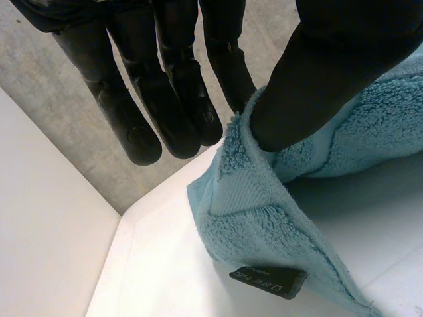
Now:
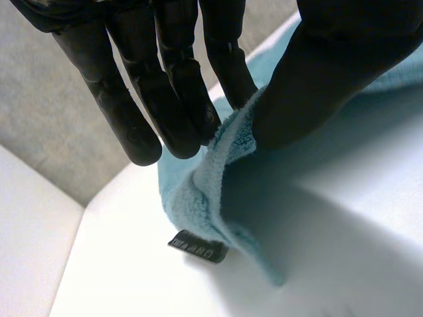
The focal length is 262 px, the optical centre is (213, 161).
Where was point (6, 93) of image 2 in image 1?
[71, 106]
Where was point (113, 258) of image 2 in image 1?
[148, 270]
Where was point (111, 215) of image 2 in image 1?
[147, 228]
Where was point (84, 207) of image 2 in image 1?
[120, 215]
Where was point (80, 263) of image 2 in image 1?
[116, 269]
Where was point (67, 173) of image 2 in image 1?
[110, 182]
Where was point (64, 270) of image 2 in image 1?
[100, 273]
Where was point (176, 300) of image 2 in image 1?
out of view
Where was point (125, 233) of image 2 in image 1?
[161, 247]
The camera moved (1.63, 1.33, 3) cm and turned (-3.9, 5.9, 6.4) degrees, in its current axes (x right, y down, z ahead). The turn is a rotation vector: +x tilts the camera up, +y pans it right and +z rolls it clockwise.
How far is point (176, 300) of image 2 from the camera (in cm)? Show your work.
In image 1: out of view, so can't triangulate
Depth ≈ 19.6 cm
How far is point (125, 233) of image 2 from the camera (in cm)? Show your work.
In image 1: (161, 247)
Lens distortion: small
Corrected for the turn = (161, 247) rotated by (3.9, -5.9, -6.4) degrees = (143, 236)
Disparity in x = 143 - 125 = 18 px
Pixels from centre = 143 - 213 = -70 px
Depth = (focal length * move right - pixels from centre * move ahead) / disparity = (262 * 1.63 - (-70) * 3) / 18 = (427.06 - (-210)) / 18 = 637.06 / 18 = 35.4 cm
